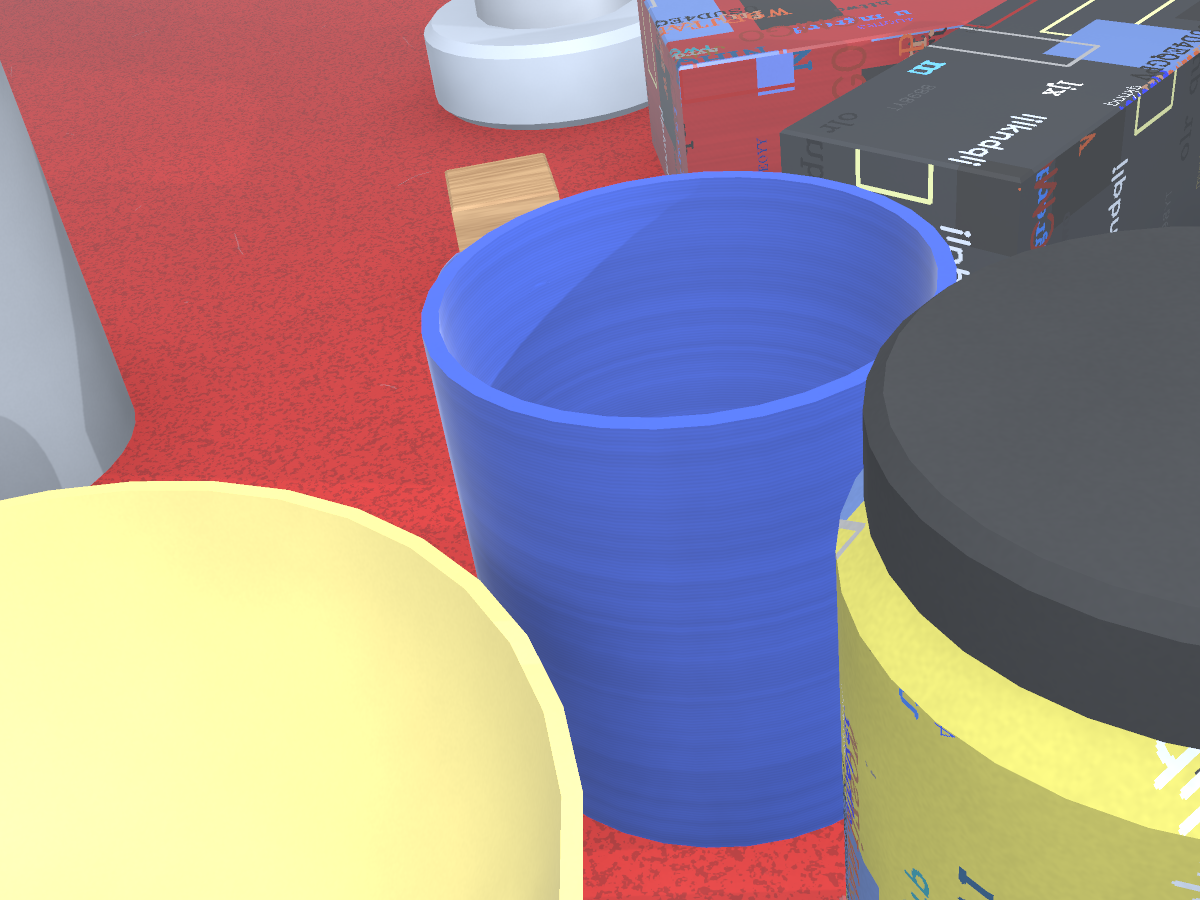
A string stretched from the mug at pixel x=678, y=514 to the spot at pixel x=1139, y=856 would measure 3.8 in.
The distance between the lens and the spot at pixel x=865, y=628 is 5.2 in.
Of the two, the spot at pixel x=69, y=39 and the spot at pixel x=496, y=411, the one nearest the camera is the spot at pixel x=496, y=411.
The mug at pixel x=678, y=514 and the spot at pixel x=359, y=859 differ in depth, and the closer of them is the mug at pixel x=678, y=514.
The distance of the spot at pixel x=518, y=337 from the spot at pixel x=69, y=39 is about 23.8 in.
